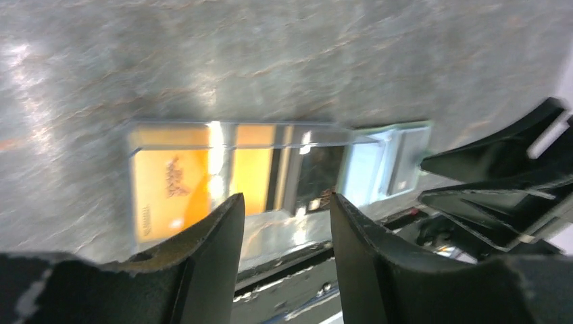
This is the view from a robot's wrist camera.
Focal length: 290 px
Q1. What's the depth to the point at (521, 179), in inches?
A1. about 8.6 inches

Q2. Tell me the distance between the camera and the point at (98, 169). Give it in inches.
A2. about 8.0 inches

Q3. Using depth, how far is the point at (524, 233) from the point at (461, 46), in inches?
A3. about 9.7 inches

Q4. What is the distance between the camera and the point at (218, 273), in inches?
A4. about 3.6 inches

